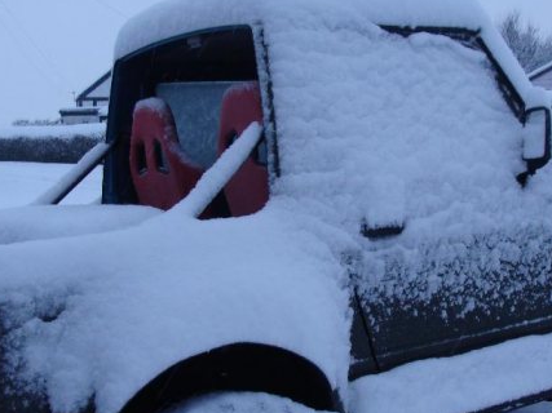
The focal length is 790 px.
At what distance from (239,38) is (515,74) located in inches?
45.2

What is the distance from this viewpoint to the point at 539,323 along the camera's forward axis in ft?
10.2

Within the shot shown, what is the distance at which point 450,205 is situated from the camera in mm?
2860

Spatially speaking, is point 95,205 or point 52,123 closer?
point 95,205

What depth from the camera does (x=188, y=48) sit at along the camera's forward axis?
350 centimetres

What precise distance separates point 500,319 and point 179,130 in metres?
1.76

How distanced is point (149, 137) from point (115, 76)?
543 mm

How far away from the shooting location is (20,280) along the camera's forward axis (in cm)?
212

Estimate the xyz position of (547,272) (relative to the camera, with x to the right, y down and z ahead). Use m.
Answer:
(1.09, 0.27, 3.11)

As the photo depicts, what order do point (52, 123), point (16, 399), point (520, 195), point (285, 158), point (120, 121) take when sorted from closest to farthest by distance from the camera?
point (16, 399) → point (285, 158) → point (520, 195) → point (120, 121) → point (52, 123)

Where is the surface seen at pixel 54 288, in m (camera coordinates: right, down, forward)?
(-0.59, 0.22, 2.15)

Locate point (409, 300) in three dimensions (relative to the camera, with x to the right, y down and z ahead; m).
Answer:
(0.46, 0.33, 2.73)

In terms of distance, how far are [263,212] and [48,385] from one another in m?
0.83

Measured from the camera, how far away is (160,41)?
331 centimetres

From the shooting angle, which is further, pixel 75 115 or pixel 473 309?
pixel 75 115

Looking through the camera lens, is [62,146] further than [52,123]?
No

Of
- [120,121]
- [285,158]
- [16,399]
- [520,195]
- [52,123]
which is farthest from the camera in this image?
[52,123]

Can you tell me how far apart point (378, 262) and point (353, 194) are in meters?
0.25

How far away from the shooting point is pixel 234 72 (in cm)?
397

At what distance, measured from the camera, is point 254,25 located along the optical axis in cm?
263

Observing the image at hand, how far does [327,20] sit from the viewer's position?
2.72m

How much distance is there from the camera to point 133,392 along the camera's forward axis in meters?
2.13

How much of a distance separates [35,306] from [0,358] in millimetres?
156
